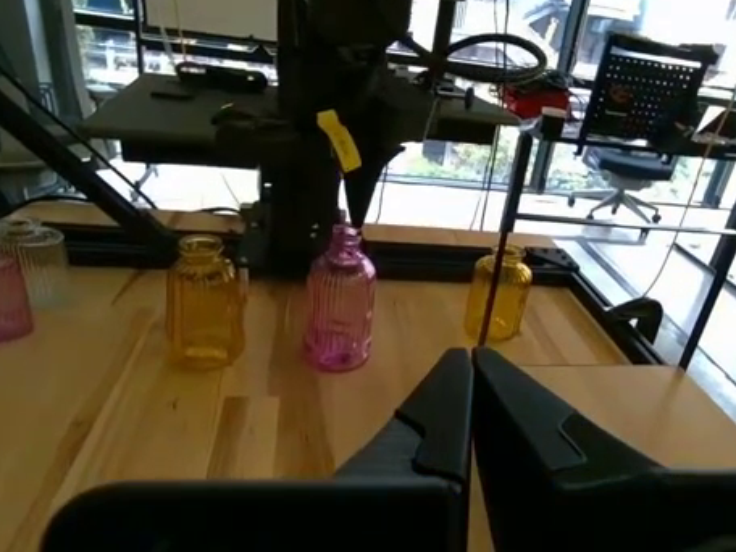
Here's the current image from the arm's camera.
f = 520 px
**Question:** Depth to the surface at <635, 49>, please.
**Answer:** 2129 millimeters from the camera.

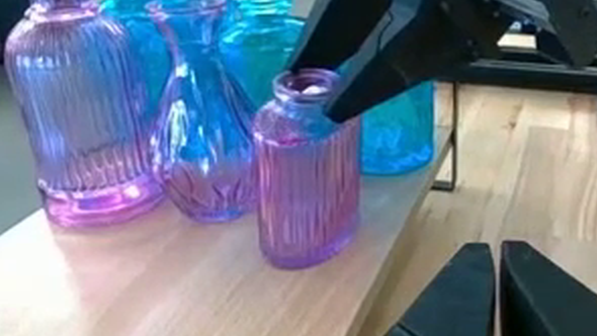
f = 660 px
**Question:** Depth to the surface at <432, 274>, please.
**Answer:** 371 millimeters from the camera.

